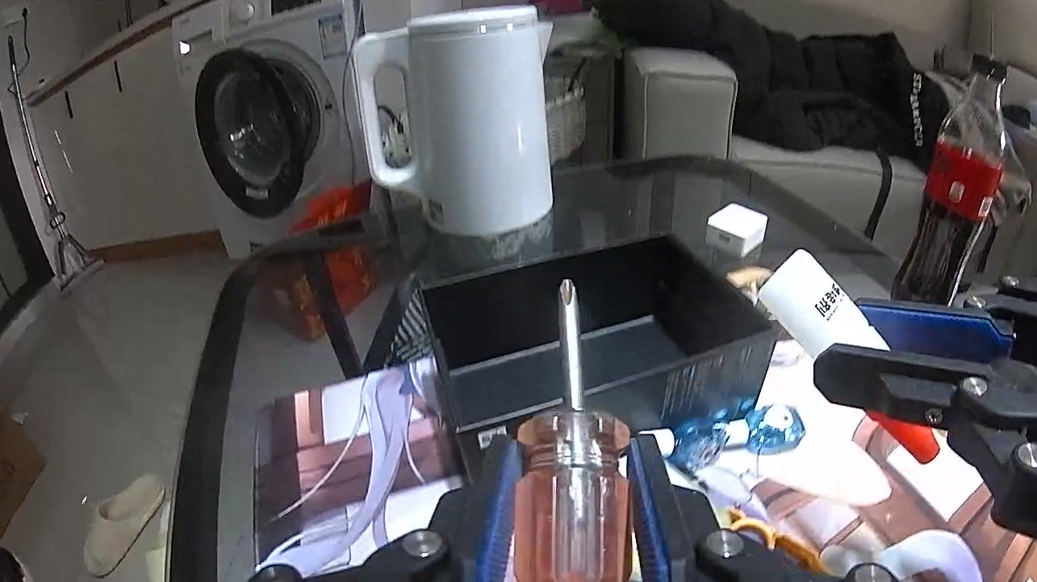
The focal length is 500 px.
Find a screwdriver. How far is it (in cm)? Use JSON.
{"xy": [572, 511], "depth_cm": 10.1}
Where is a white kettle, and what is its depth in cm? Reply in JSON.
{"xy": [474, 124], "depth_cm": 43.4}
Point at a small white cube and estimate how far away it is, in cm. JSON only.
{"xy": [738, 229], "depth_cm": 45.5}
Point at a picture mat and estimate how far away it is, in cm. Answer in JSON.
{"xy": [353, 479], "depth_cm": 26.0}
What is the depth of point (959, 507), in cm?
22.3
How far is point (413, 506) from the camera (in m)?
0.249
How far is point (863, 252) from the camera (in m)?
0.469
